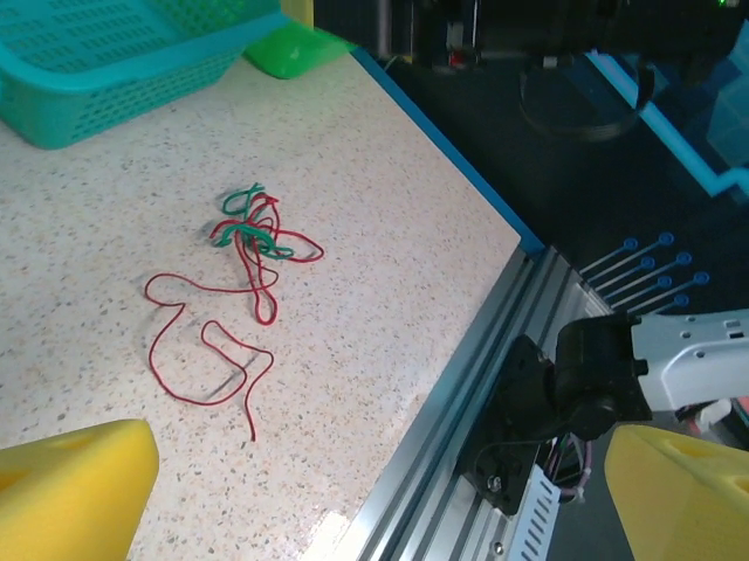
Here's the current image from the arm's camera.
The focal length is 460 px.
**Question:** Give the distance from the end effector fingertips to the teal basket at pixel [61, 61].
**Answer:** around 17.2 inches

